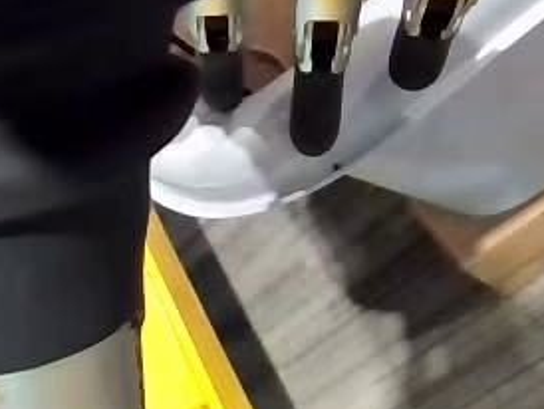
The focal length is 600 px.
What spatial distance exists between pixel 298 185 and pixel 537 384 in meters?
0.516

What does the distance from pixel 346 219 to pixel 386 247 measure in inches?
2.34

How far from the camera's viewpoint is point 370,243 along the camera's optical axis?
696 millimetres

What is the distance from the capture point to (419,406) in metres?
0.627

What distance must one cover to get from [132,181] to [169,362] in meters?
0.496

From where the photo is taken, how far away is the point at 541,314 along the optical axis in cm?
59.8

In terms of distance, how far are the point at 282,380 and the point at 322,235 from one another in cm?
17.9

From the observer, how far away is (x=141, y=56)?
57 millimetres

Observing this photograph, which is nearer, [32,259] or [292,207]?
[32,259]

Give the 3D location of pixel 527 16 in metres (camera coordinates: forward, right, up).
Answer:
(0.163, 0.066, 0.048)

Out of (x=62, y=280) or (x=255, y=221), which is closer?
(x=62, y=280)

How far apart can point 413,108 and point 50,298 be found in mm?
129

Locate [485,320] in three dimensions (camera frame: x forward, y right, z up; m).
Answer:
(0.619, 0.216, -0.118)

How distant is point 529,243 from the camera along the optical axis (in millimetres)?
500

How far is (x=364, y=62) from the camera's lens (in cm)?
15.9

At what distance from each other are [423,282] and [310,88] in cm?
55.4

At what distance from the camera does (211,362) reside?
0.557 meters

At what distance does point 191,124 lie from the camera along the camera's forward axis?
16.6cm

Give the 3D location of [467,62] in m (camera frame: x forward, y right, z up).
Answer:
(0.165, 0.051, 0.037)

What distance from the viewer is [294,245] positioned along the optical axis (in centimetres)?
73.9
